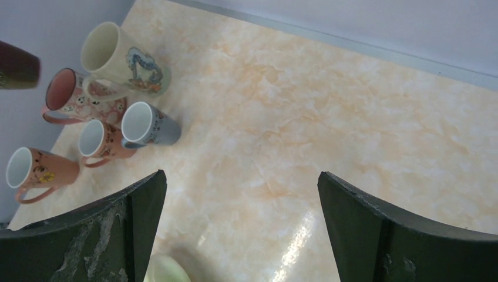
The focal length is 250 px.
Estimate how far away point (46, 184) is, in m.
0.518
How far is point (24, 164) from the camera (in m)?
0.497
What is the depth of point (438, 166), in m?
0.312
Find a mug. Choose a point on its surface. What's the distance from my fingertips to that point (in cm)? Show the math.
Where the fingertips would meet: pixel (242, 177), depth ≈ 14.9 cm
Mug: pixel (18, 65), depth ≈ 30.9 cm
Ahead = object depth - fingertip depth = 30.9 - 14.9 = 16.0 cm
Right of the fingertips ≈ -28.0 cm
Down from the fingertips ≈ -11.5 cm
Total distance = sqrt(ahead^2 + right^2 + down^2) = sqrt(16.0^2 + (-28.0)^2 + (-11.5)^2) = 34.2 cm
